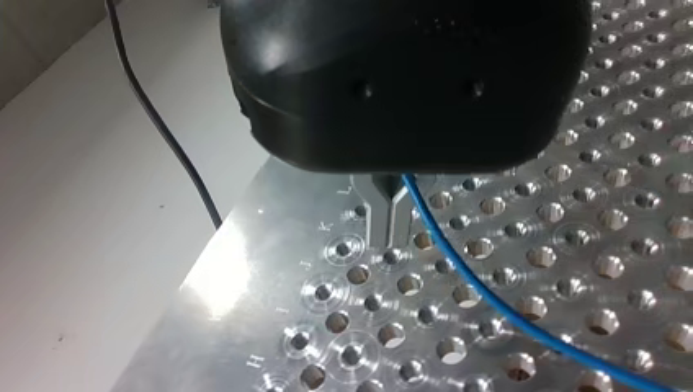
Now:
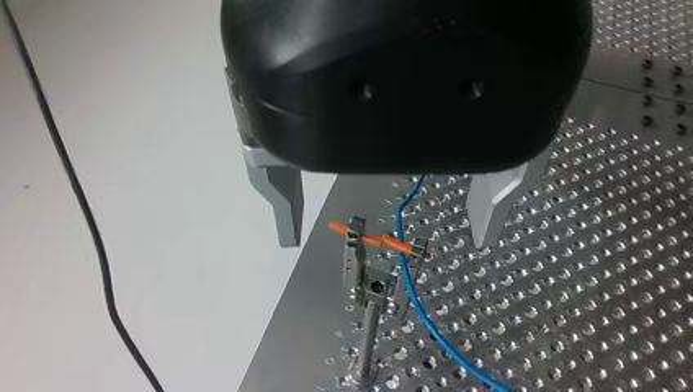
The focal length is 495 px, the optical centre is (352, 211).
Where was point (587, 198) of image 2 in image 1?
out of view
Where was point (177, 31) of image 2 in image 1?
out of view
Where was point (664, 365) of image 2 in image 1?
out of view
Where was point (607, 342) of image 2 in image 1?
out of view
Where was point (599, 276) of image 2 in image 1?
out of view
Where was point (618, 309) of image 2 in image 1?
out of view
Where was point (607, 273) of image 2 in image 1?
out of view
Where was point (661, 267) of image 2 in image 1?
out of view
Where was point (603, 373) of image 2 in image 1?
out of view
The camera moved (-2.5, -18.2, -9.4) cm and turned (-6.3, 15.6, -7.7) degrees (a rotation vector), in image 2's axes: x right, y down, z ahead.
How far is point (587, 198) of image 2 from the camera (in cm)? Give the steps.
Same point in image 1: out of view, so can't triangulate
Depth by eye ~ 41.8 cm
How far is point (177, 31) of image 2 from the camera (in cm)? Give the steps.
Same point in image 1: out of view, so can't triangulate
Depth by eye ~ 55.3 cm
